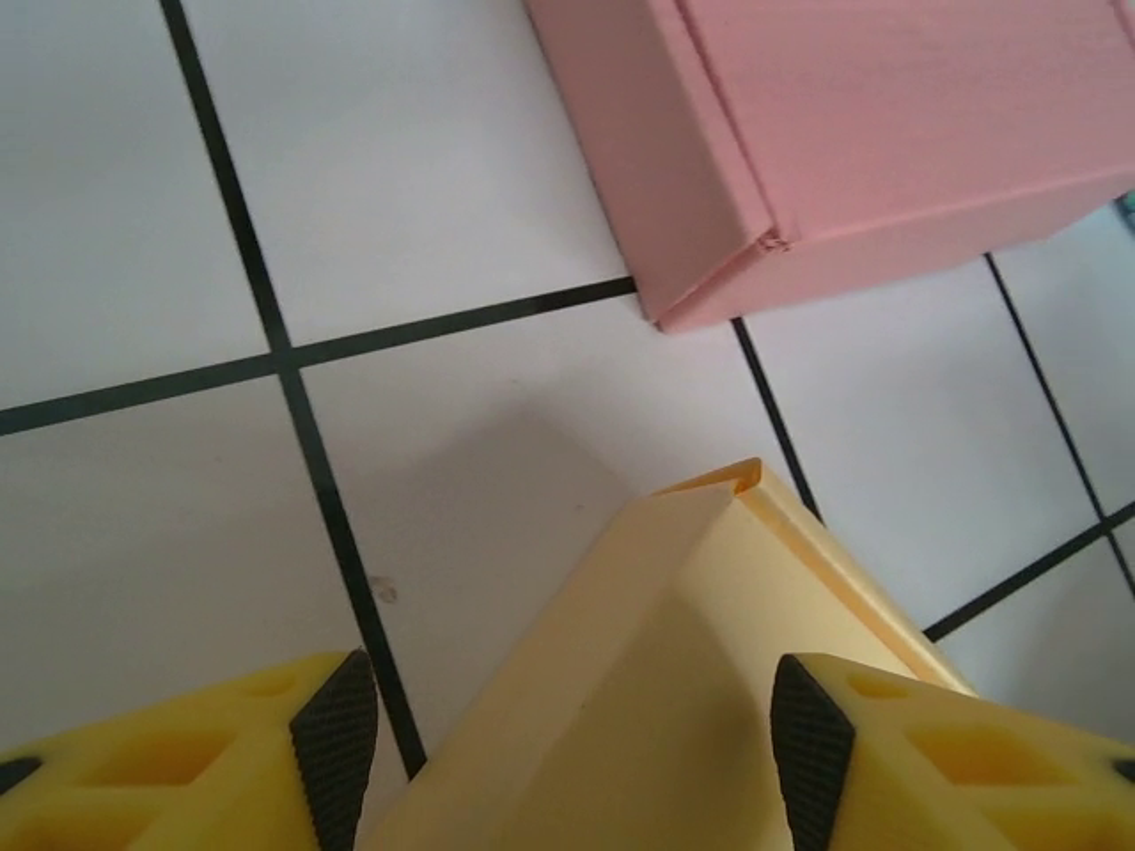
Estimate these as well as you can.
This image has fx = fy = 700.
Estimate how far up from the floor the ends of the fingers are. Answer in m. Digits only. 0.037
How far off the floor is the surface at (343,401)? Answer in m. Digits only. 0.000
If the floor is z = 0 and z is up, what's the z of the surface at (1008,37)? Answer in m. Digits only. 0.042
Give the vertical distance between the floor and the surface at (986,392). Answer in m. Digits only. 0.000
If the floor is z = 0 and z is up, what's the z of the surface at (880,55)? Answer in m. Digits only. 0.042
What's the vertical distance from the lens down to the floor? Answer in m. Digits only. 0.128
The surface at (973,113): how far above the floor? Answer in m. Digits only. 0.042
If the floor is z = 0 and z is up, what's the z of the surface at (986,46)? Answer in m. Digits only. 0.042
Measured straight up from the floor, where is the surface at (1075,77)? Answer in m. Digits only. 0.043
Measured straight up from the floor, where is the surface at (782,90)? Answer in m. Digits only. 0.041
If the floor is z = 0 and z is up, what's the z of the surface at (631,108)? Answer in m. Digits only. 0.024
